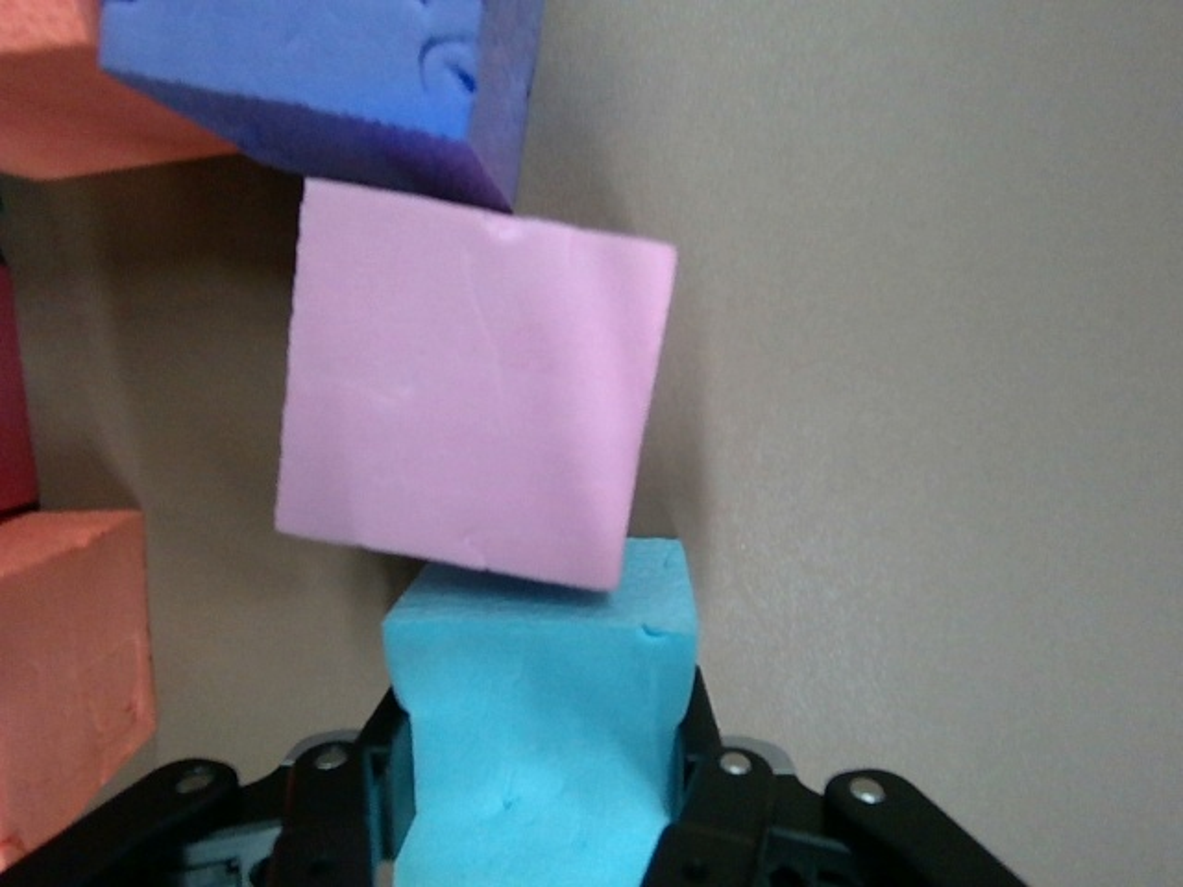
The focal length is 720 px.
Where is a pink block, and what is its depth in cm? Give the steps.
Location: (474, 352)
Edge pixels: (291, 355), (644, 418)
Size in pixels = sqrt((644 - 291)^2 + (418 - 355)^2) = 359 px
True size ≈ 5.8 cm
Distance from the camera = focal length * true size / size in pixels = 720 * 5.8 / 359 = 11.6 cm
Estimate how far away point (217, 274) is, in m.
0.173
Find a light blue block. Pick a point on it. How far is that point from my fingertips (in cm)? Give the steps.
Where the fingertips would meet: pixel (552, 722), depth ≈ 16.4 cm
Light blue block: pixel (544, 693), depth ≈ 12.6 cm
Forward = object depth - fingertip depth = 12.6 - 16.4 = -3.8 cm
Right of the fingertips ≈ 0.1 cm
Down from the fingertips ≈ -2.0 cm
Straight-line distance = sqrt(forward^2 + right^2 + down^2) = sqrt((-3.8)^2 + 0.1^2 + (-2.0)^2) = 4.3 cm
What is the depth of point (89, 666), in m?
0.162
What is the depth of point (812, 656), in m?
0.184
